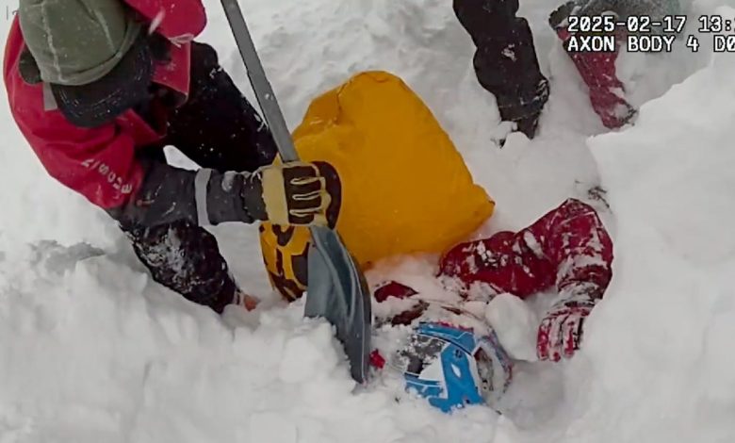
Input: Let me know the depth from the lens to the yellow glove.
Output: around 2.71 m
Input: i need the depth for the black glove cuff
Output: around 2.74 m
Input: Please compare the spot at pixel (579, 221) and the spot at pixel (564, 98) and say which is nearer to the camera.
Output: the spot at pixel (579, 221)
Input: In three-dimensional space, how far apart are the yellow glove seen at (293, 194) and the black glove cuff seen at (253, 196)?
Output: around 0.09 m
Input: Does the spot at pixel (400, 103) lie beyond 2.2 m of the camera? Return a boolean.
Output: true
